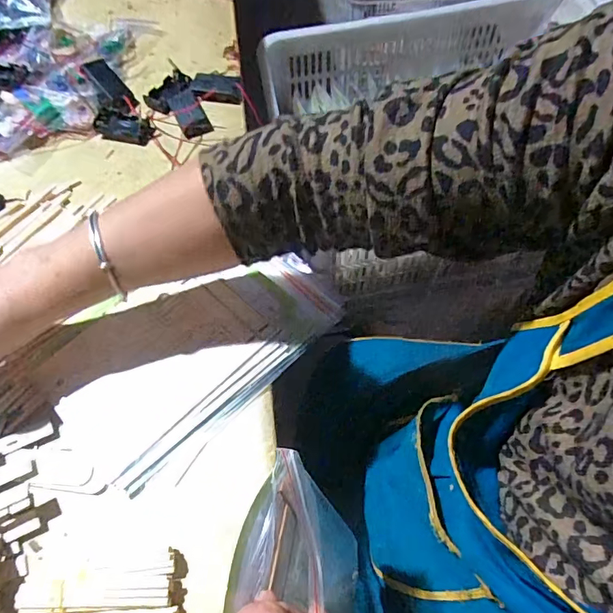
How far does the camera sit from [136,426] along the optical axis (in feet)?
1.229

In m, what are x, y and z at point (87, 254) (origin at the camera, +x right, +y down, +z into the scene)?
(-0.162, -0.035, 0.341)

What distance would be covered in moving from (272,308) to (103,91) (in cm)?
37.2

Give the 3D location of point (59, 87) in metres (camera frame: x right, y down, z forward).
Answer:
(-0.305, -0.261, 0.596)

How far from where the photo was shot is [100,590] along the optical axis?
0.297m

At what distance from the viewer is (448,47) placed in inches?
37.02

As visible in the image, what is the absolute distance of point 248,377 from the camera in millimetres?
397

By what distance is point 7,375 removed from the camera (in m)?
0.399

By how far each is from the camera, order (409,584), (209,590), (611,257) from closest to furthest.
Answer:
(611,257) < (209,590) < (409,584)

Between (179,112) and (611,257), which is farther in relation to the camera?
(179,112)

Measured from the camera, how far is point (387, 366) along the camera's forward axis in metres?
0.620

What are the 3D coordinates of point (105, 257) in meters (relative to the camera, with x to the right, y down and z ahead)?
(-0.143, -0.032, 0.327)

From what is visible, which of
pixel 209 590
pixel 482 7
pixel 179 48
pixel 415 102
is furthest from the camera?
pixel 482 7

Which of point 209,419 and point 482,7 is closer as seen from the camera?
point 209,419

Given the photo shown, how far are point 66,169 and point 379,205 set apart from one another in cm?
43.4

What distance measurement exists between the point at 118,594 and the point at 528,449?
29.9 cm

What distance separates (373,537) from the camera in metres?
0.477

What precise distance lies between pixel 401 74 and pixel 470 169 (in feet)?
2.612

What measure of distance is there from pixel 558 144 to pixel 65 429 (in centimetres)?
40.2

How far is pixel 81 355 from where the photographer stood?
40.1 centimetres

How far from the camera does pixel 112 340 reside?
1.328 feet

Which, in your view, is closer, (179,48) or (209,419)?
(209,419)

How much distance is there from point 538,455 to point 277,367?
21.3cm
